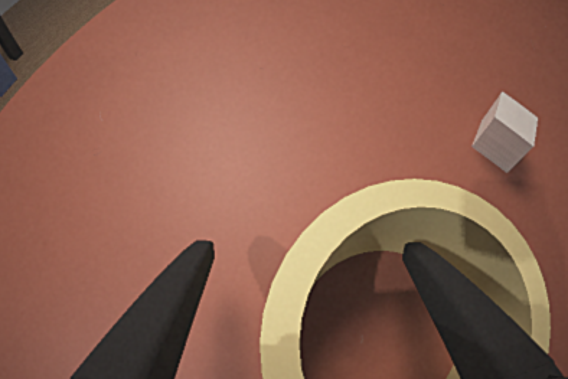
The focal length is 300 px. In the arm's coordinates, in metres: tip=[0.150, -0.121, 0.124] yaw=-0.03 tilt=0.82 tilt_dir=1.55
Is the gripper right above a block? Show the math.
Block: pixel (506, 133)
Spot straight below the gripper: (306, 268)
Error right in the picture ≈ 0.111 m
Error up in the picture ≈ 0.060 m
Picture right, in the arm's axes = (cos(yaw), sin(yaw)) = (cos(-0.03), sin(-0.03)) = (1.000, -0.030)
Picture up, in the arm's axes = (-sin(yaw), cos(yaw)) = (0.030, 1.000)
Move = error right × picture right + error up × picture up = 0.111 × (1.000, -0.030) + 0.060 × (0.030, 1.000) = (0.113, 0.057) m
Target = tip + move = (0.150, -0.121) + (0.113, 0.057) = (0.263, -0.064) m
Distance to move = √(0.113² + 0.057²) = 0.127 m
Lined up (within 0.02 m)? 0.127 ≥ 0.02, so no
